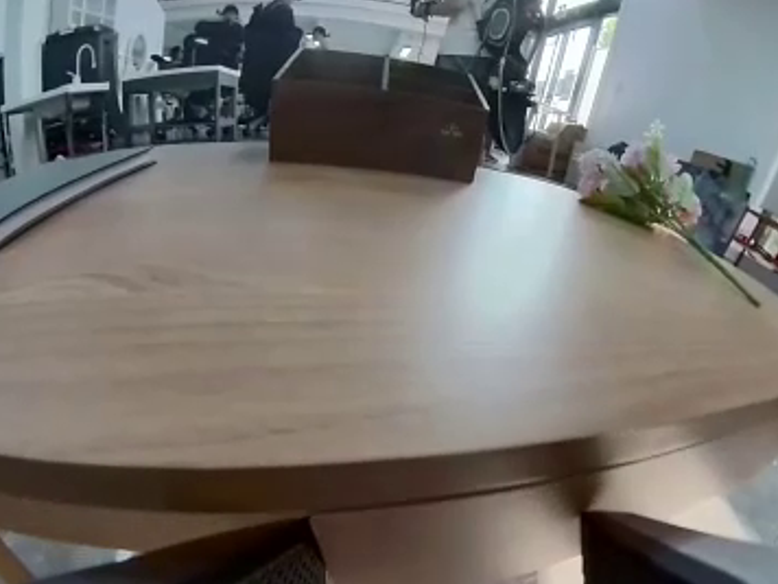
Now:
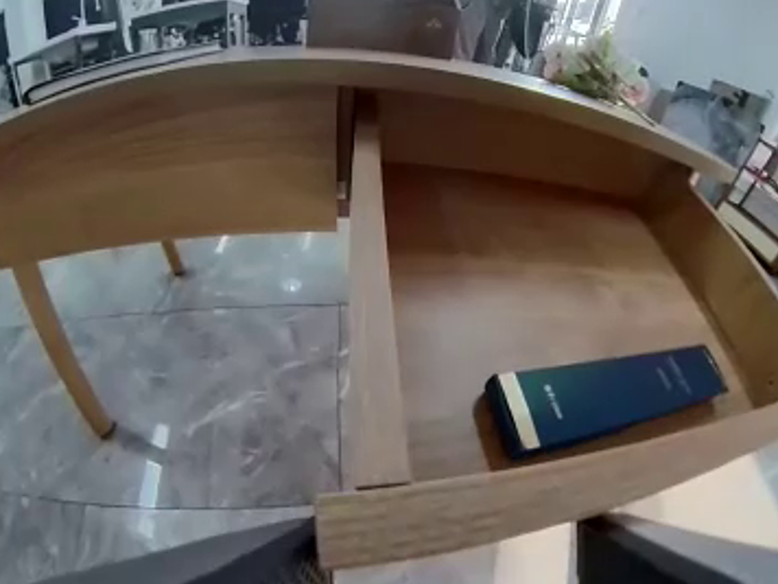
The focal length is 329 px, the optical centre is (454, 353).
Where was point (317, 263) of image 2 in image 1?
hidden
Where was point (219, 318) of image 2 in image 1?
hidden
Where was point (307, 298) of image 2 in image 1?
hidden
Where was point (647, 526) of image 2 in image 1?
on the gripper
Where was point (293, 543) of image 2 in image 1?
on the gripper
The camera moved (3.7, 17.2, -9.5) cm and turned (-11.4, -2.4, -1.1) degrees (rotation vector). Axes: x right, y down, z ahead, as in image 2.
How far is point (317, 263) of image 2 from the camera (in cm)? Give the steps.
Match in image 1: hidden, so can't triangulate
Estimated depth ≈ 71.7 cm
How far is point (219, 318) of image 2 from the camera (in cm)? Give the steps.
Match in image 1: hidden, so can't triangulate
Estimated depth ≈ 55.7 cm
